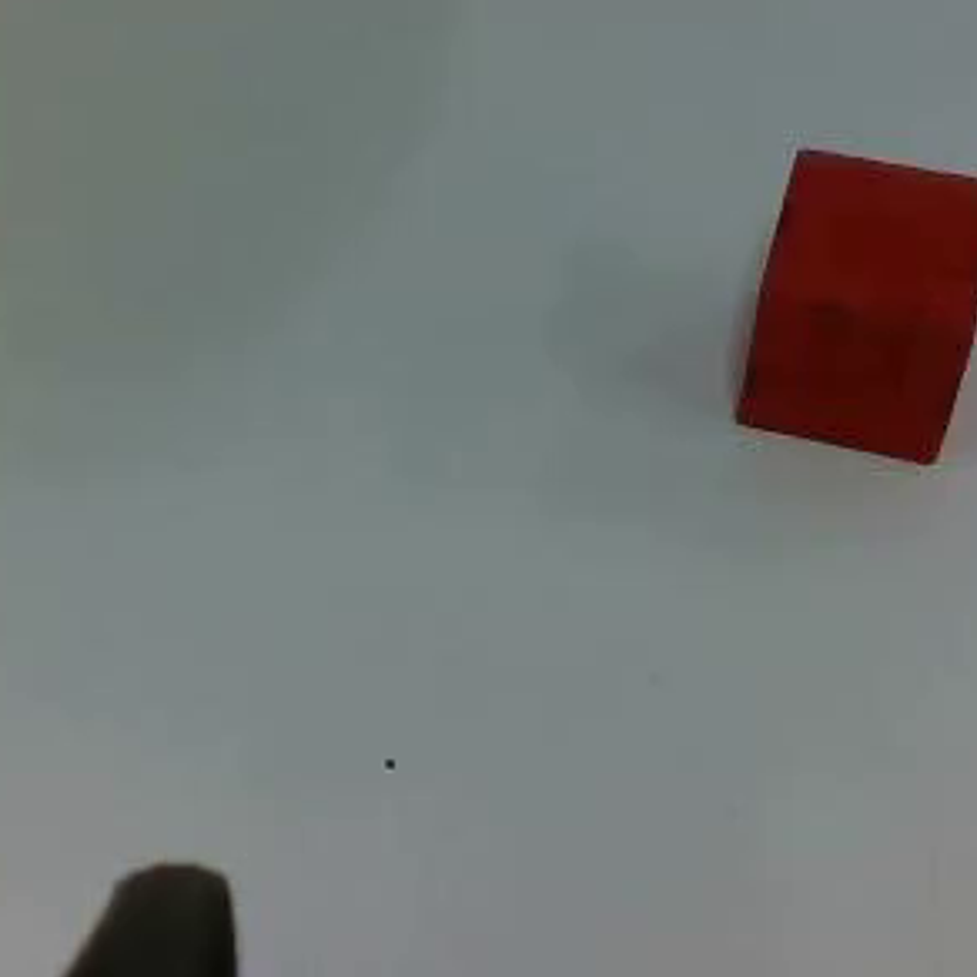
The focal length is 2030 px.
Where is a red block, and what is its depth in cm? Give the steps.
Location: (868, 306)
Endpoints: (840, 445), (896, 166)
Size in pixels = √((896 − 840)² + (445 − 166)²) = 285 px
Actual size ≈ 6.8 cm
Depth = focal length × actual size / size in pixels = 2030 × 6.8 / 285 = 48.4 cm
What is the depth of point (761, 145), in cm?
57.0
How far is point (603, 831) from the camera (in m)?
0.428
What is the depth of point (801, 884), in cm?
41.9
